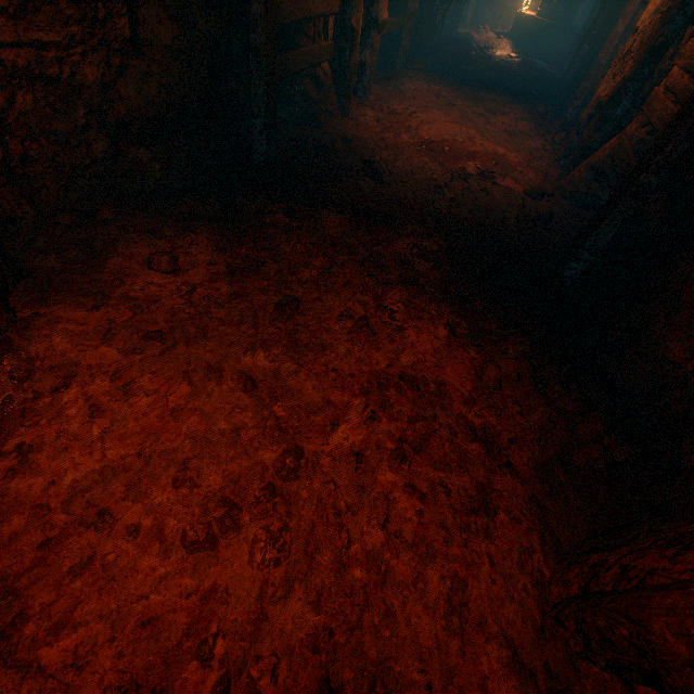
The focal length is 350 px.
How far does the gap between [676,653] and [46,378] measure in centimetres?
356

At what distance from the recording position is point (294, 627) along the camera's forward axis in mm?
1803

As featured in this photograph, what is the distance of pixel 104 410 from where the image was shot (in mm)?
2277

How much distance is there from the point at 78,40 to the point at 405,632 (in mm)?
4752

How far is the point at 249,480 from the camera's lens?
2186 mm

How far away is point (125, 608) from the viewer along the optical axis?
1734mm

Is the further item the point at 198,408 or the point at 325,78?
the point at 325,78

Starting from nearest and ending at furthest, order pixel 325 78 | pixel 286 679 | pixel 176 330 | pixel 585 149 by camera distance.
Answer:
pixel 286 679 → pixel 176 330 → pixel 585 149 → pixel 325 78

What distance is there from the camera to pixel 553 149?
7258 millimetres

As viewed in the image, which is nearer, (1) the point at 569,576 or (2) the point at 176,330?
(1) the point at 569,576

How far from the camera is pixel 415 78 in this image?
8258 mm

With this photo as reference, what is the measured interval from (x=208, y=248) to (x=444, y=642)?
351 cm

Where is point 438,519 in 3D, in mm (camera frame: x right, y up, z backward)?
(581, -1097, -2201)

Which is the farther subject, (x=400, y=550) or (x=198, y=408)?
(x=198, y=408)

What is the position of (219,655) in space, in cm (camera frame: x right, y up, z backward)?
(-61, -148, -166)

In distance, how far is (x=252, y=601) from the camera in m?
1.81

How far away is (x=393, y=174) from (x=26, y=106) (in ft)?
13.4

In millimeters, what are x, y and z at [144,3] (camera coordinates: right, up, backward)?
(-1763, 2992, -3025)

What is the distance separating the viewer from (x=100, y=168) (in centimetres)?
341

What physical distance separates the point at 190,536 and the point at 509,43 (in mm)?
19075

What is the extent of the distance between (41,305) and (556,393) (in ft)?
13.8

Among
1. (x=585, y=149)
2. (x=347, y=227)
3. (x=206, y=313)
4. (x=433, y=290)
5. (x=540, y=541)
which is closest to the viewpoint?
(x=540, y=541)

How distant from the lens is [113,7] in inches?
111
